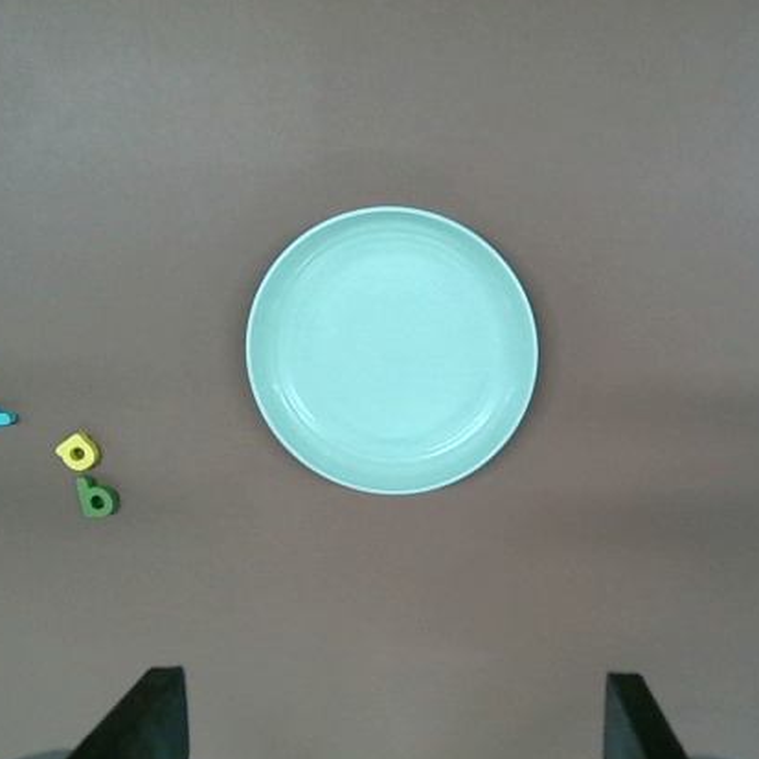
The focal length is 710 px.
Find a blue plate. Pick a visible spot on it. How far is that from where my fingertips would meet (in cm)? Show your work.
Where the fingertips would meet: pixel (402, 688), depth ≈ 16.4 cm
Blue plate: pixel (394, 342), depth ≈ 50.0 cm
Ahead = object depth - fingertip depth = 50.0 - 16.4 = 33.6 cm
Right of the fingertips ≈ -2.8 cm
Down from the fingertips ≈ -12.0 cm
Distance = sqrt(ahead^2 + right^2 + down^2) = sqrt(33.6^2 + (-2.8)^2 + (-12.0)^2) = 35.8 cm
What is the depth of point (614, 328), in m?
0.50
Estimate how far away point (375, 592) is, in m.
0.56
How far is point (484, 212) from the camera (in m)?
0.48
